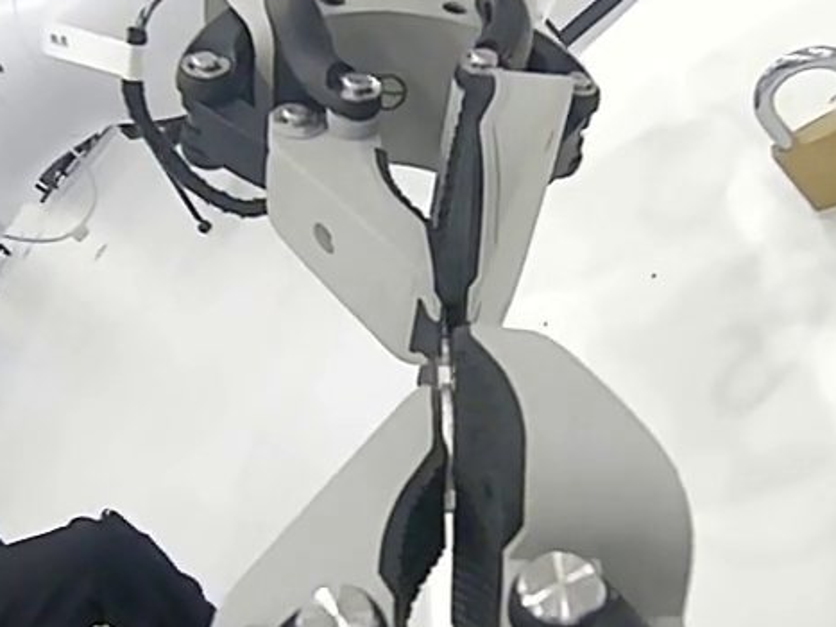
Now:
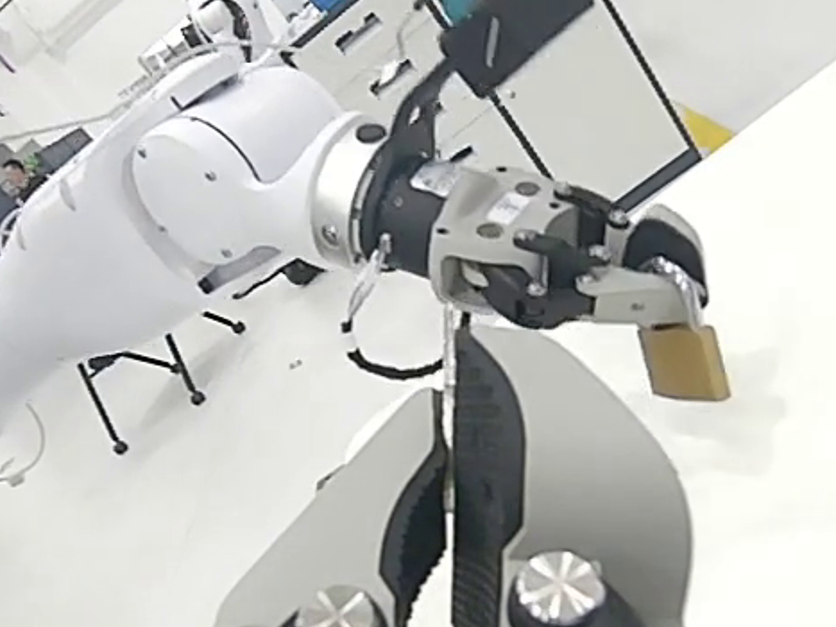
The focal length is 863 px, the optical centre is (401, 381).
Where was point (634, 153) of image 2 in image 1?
out of view
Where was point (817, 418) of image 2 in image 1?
out of view
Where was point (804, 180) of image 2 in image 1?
out of view
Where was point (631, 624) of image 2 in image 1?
on the gripper
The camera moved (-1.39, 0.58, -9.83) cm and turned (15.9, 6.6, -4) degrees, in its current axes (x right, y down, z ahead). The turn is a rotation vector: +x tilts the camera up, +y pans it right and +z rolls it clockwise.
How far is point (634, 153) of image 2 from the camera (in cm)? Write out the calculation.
Same point in image 1: out of view, so can't triangulate
Depth by eye ≈ 210.6 cm
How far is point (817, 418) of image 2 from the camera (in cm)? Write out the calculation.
Same point in image 1: out of view, so can't triangulate
Depth by eye ≈ 37.9 cm
